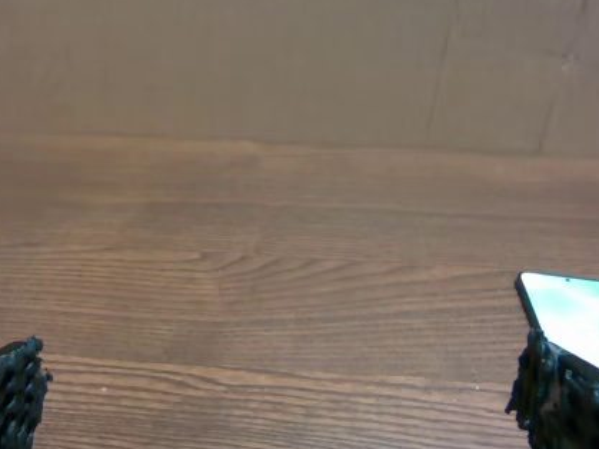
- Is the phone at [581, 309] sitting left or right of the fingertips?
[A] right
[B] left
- A
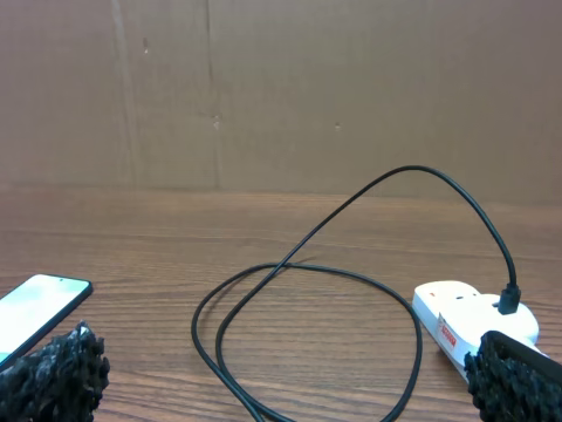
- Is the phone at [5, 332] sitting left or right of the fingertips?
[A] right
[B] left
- B
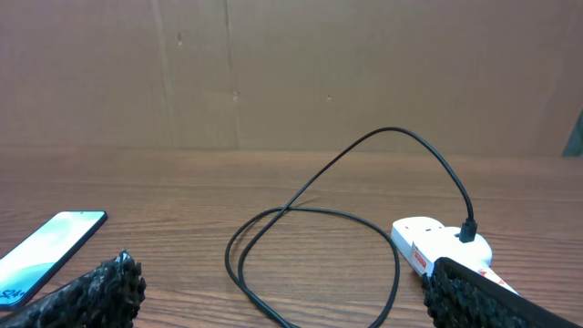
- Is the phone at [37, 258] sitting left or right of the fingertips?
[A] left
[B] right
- A
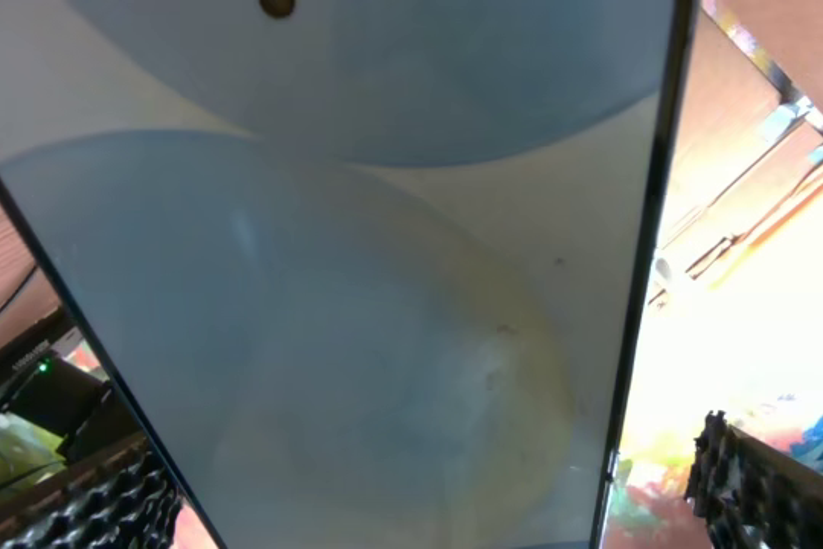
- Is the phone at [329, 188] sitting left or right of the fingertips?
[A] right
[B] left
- B
